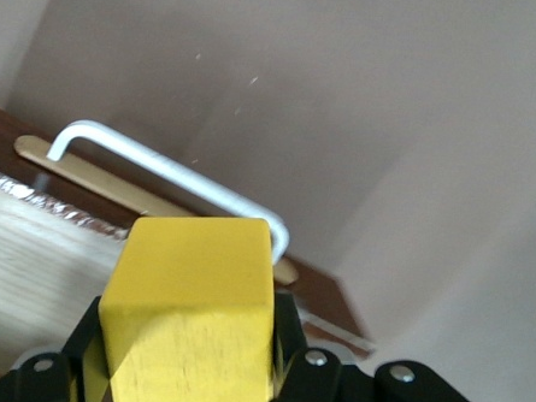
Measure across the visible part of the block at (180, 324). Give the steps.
Physical size ≈ 4.8 cm
Endpoints: (100, 324), (272, 324)
Size in pixels = 272 − 100 = 172 px
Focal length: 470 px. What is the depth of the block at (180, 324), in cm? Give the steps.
Distance from the camera = focal length × physical size / size in pixels = 470 × 4.8 / 172 = 13.1 cm
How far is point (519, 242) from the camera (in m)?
0.504
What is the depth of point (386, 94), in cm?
43.3
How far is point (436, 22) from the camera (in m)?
0.408
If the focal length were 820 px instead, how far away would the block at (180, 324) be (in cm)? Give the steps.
Distance from the camera = focal length × physical size / size in pixels = 820 × 4.8 / 172 = 22.9 cm
